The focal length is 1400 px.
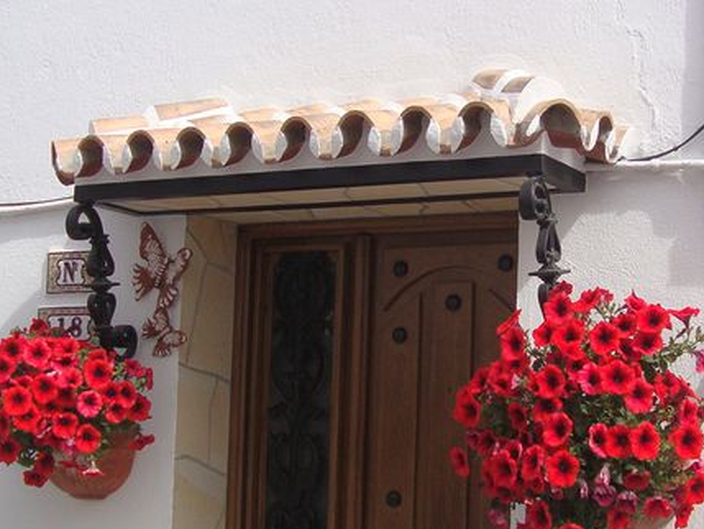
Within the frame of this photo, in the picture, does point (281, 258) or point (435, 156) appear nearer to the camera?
point (435, 156)

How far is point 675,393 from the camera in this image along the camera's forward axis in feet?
11.2

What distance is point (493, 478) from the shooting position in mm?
3450

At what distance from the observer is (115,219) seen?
465 centimetres

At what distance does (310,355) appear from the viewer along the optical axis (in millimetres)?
4611

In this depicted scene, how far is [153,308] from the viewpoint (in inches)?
178

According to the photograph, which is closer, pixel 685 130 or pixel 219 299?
pixel 685 130

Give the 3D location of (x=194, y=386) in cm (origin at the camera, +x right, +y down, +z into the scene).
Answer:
(-50, 39, 450)

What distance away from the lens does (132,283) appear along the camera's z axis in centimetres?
458

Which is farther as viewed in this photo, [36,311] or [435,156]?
[36,311]

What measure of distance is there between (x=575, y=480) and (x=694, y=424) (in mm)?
334

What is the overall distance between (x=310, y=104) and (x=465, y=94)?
56 cm

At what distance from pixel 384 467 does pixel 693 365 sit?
117 cm

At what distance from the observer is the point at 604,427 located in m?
3.34

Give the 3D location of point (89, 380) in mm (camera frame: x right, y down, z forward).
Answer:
(-789, 350, 4254)

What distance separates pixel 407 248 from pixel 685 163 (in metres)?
1.05

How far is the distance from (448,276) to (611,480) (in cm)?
120

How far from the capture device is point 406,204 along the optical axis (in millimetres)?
4290

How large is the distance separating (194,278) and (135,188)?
1.46ft

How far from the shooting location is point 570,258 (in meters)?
3.90

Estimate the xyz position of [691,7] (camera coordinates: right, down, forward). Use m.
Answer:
(0.93, -0.70, 3.83)
